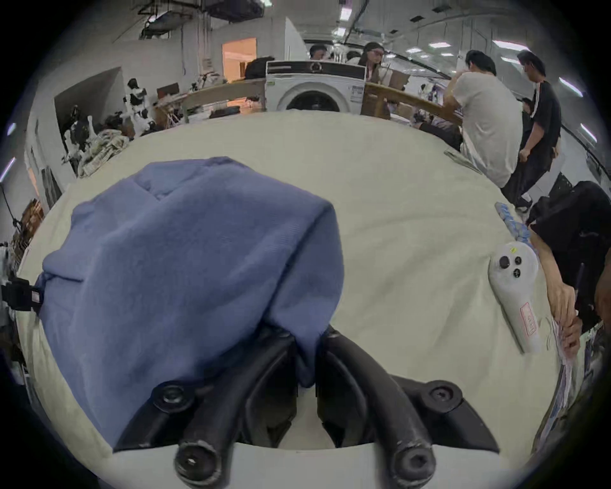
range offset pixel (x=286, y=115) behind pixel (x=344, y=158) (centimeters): 26.2
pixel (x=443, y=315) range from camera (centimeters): 11.0
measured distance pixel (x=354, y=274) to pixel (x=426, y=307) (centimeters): 6.6
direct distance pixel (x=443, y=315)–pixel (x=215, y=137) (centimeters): 53.2
